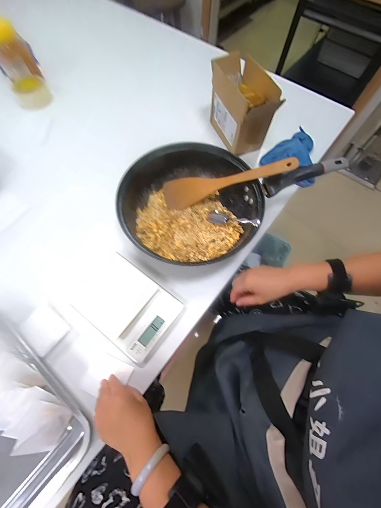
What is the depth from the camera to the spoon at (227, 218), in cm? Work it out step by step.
Edge pixels: (209, 214), (259, 225)
True size across the line of sight: about 12.1 cm
Size in pixels = sqrt((259 - 209)^2 + (225 - 214)^2) = 51 px
Focal length: about 220 px
Distance from the camera = focal length * true size / size in pixels = 220 * 12.1 / 51 = 52.2 cm
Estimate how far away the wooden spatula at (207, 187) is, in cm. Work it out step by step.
Edge pixels: (164, 197), (298, 164)
True size across the line of sight: about 33.3 cm
Size in pixels = sqrt((298 - 164)^2 + (197 - 164)^2) = 138 px
Distance from the camera = focal length * true size / size in pixels = 220 * 33.3 / 138 = 53.1 cm
